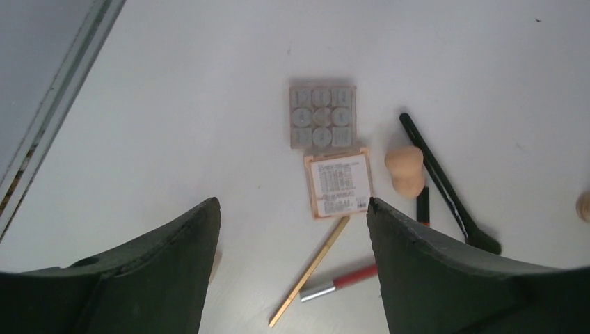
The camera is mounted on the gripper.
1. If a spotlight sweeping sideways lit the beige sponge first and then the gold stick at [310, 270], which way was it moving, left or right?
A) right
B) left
B)
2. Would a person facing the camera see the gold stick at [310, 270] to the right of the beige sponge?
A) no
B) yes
B)
